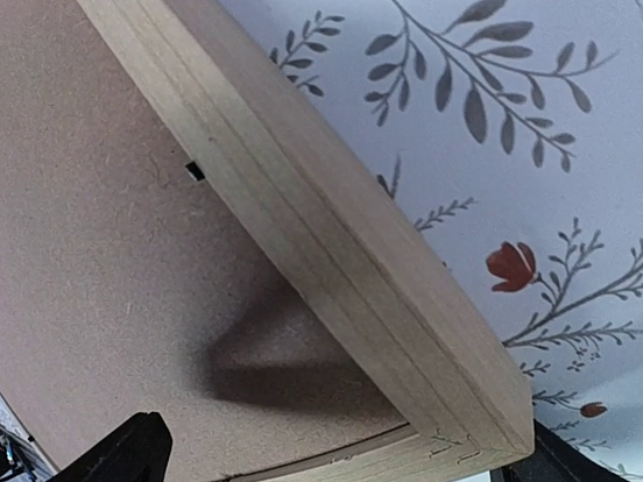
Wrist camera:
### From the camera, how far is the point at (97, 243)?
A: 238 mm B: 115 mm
B

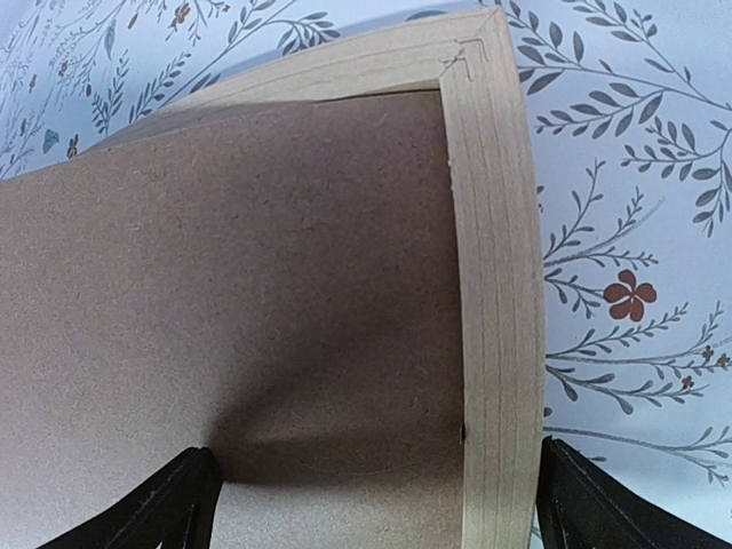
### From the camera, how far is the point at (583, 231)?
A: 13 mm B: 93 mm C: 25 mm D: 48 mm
B

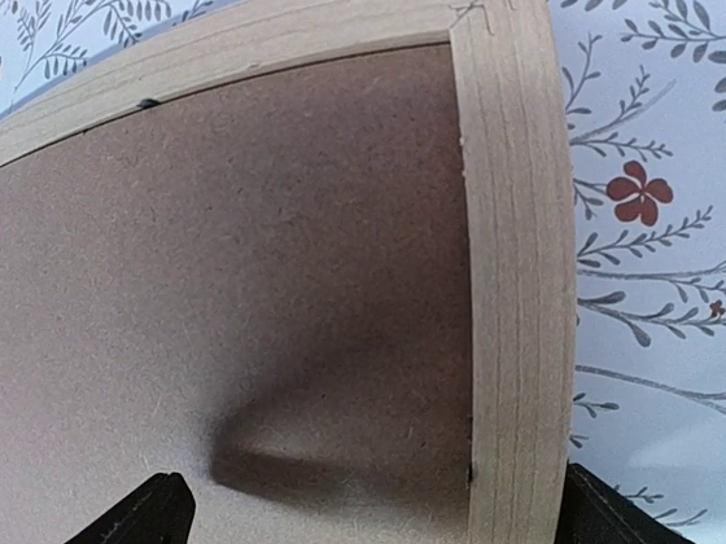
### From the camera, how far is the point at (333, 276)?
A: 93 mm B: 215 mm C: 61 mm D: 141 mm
A

